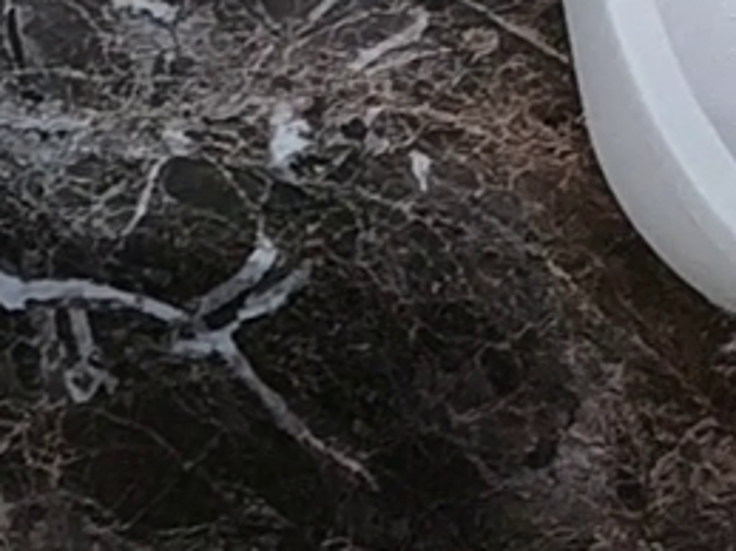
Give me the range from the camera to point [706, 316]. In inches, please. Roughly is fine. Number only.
9
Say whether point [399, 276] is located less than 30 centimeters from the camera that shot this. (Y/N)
Y.
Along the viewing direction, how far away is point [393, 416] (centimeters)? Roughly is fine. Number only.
21
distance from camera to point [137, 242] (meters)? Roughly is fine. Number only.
0.21
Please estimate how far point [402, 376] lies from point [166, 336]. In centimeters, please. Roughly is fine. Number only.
5
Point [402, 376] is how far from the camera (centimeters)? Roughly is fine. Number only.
21
